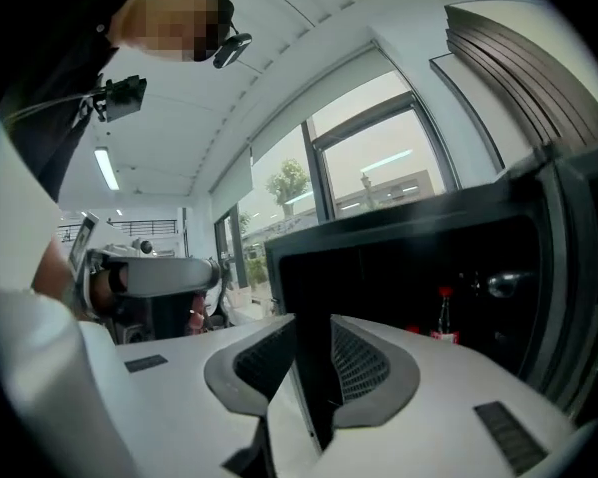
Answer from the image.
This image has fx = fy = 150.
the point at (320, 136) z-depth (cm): 112
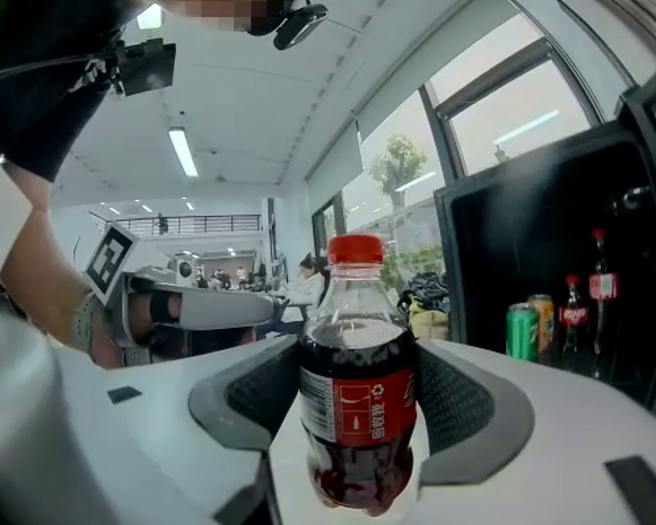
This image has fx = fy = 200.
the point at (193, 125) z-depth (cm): 204
